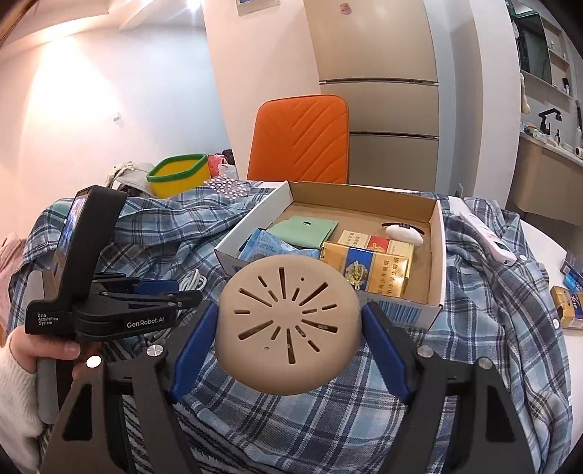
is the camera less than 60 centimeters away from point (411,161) no
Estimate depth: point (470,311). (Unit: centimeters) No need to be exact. 17 centimeters
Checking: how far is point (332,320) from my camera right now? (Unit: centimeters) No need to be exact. 10 centimeters
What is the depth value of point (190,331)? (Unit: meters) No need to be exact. 0.08 meters
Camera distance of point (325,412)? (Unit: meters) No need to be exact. 0.14 meters
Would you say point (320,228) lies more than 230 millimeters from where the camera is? yes
